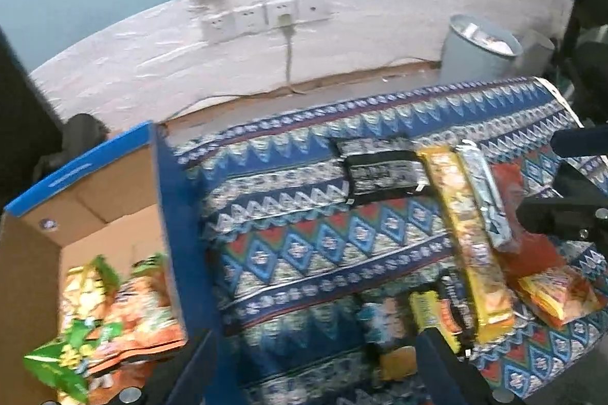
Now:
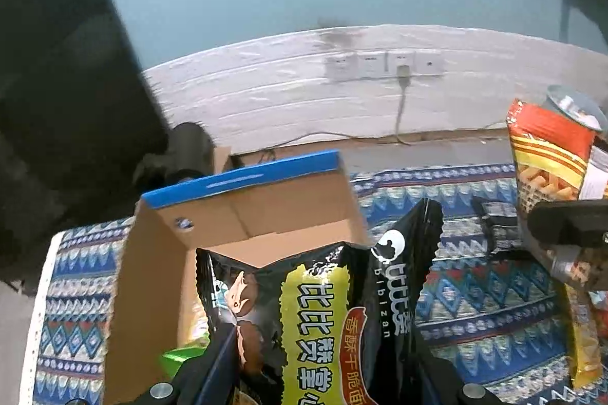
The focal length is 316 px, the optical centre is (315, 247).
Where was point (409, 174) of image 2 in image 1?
[254, 125]
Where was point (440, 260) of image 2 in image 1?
[286, 214]
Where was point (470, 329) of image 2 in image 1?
[325, 287]
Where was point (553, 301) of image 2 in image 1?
[440, 242]
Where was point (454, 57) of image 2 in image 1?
out of view
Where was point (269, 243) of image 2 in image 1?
[124, 226]
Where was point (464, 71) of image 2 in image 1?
[354, 11]
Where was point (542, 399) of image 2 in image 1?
hidden
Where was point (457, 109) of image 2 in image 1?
[351, 50]
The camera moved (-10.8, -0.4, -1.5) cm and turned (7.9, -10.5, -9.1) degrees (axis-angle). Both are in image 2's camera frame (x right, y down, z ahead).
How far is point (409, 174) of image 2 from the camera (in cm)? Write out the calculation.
In image 1: (254, 125)
Lens distortion: too large to triangulate
Depth ≈ 39.4 cm
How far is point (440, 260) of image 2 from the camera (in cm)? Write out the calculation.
In image 1: (286, 214)
Lens distortion: too large to triangulate
Depth ≈ 33.6 cm
